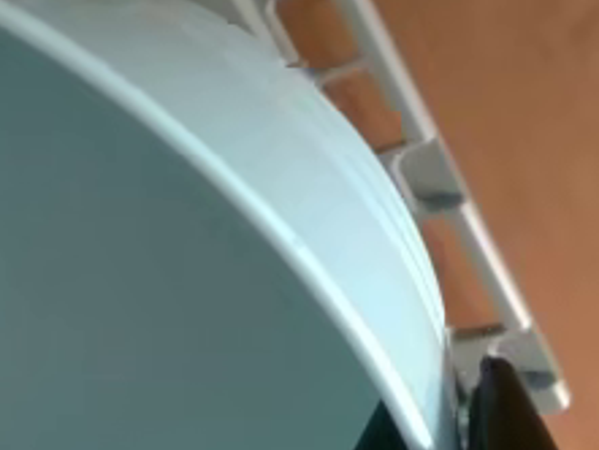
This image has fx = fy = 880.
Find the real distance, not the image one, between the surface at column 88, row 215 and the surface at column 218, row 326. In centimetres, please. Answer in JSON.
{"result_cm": 2.4}
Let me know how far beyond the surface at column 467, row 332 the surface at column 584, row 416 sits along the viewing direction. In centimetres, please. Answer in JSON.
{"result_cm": 18.1}
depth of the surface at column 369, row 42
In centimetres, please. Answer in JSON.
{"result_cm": 33.3}
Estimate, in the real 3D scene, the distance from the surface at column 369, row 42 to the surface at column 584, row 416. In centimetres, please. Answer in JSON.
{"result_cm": 35.8}
